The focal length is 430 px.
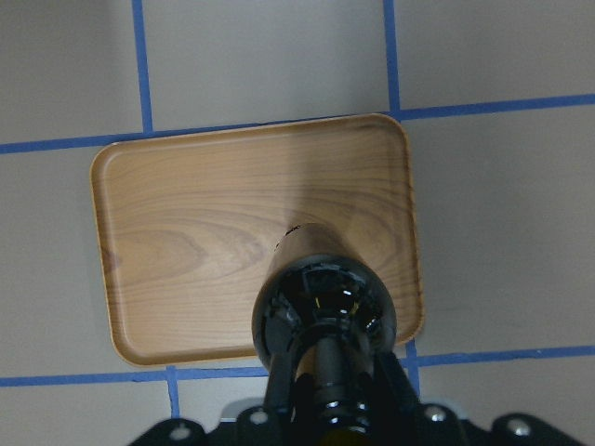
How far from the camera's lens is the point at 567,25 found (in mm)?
403

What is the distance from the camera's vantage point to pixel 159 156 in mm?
425

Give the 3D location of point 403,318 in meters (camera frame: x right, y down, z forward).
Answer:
(0.100, 0.094, 0.422)

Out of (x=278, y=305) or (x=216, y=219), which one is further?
(x=216, y=219)

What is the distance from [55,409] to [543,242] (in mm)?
525

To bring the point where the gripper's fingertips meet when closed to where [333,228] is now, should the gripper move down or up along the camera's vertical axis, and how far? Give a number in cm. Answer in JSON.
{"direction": "up", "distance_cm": 5.3}

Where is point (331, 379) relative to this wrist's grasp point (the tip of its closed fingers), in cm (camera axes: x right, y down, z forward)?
(-0.2, -0.7, -2.0)

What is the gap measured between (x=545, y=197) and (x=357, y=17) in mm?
250

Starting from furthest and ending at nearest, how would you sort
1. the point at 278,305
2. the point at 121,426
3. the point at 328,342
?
the point at 121,426, the point at 278,305, the point at 328,342

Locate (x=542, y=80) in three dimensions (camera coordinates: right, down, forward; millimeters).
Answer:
(229, -135, 407)

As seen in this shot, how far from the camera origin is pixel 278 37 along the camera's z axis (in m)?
0.415

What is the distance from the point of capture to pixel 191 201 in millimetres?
426

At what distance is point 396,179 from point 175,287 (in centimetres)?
24.4

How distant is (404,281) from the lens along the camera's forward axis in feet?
1.379

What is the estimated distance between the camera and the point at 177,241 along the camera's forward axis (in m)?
0.429

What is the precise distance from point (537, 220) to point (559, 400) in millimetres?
181

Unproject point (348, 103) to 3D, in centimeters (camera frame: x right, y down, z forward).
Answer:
(4.5, -11.5, 41.6)

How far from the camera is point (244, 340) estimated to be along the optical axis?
432 millimetres

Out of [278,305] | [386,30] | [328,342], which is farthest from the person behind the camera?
[386,30]

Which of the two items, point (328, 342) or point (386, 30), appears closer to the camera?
point (328, 342)

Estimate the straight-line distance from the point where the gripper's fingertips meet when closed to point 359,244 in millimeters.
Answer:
266

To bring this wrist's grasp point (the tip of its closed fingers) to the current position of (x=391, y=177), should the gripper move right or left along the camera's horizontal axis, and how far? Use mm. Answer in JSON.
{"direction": "right", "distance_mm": 75}

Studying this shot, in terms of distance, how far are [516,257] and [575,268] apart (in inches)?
2.26

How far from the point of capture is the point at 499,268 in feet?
1.376

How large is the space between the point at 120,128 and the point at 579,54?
448 millimetres

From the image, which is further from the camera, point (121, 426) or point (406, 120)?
point (121, 426)

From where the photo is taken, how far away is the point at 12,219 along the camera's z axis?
0.439m
